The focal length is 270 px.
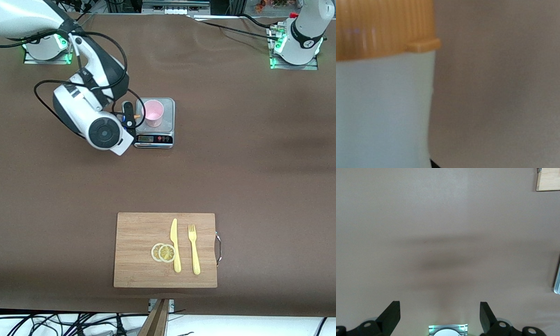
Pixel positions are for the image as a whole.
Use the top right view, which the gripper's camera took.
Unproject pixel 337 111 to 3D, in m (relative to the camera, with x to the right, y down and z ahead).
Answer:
(-0.036, 0.009, 0.085)

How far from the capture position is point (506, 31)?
0.838 ft

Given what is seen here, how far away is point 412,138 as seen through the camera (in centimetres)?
10.5

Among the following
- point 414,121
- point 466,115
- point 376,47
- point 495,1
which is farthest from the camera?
point 466,115

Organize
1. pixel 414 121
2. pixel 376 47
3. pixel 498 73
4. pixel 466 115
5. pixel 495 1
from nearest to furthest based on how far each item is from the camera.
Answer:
pixel 376 47
pixel 414 121
pixel 495 1
pixel 498 73
pixel 466 115

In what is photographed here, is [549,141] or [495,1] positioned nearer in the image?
[495,1]

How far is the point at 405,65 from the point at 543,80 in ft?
0.654

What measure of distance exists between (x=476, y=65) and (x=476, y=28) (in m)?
0.038

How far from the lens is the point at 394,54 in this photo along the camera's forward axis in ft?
0.270

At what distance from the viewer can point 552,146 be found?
0.280m

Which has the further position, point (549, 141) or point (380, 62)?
point (549, 141)

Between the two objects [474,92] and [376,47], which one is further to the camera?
[474,92]

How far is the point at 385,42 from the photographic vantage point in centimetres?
8.0

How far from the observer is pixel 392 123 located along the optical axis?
0.305 feet

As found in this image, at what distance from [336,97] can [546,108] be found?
22.5 cm

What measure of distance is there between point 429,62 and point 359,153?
13.8 centimetres

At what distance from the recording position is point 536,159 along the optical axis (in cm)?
29.2

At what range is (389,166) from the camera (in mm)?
96

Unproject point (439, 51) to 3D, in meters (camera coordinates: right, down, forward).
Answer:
(-0.010, -0.035, 0.292)

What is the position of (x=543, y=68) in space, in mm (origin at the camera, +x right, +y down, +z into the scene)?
(85, -14, 255)

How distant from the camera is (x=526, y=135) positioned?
287 millimetres
